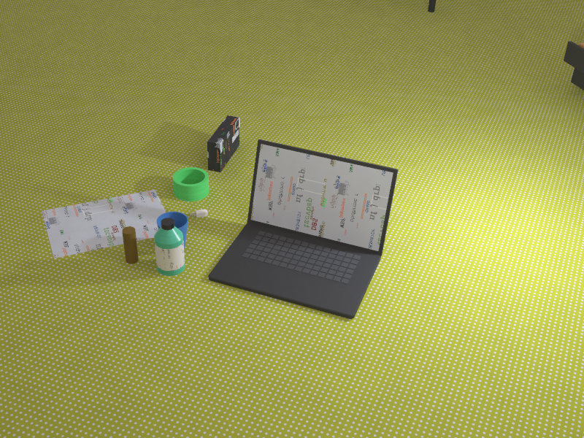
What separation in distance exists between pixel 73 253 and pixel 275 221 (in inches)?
19.47

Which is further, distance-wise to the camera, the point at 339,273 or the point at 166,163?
the point at 166,163

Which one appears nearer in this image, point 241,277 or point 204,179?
point 241,277

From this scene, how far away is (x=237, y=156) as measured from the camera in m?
2.22

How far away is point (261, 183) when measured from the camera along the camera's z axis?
1.90m

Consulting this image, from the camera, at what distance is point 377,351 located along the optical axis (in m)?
1.60

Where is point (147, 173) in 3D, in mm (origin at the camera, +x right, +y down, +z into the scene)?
(-404, -127, 2133)

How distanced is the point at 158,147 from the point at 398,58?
1.06m

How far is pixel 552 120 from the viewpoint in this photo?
246.8 centimetres

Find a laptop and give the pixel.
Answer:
(311,229)

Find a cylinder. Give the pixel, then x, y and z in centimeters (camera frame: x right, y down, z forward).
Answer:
(130, 244), at (-37.5, 6.0, 177.3)

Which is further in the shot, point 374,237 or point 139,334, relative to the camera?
point 374,237

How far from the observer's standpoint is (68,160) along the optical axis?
2176 millimetres

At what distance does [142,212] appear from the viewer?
197.9 cm

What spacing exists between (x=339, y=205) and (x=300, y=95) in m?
0.81

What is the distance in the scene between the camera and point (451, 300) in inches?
68.35

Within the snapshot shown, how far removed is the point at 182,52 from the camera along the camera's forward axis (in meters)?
2.81

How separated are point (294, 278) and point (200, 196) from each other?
41.3 centimetres

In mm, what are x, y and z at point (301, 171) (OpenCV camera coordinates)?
(22, -114, 1856)
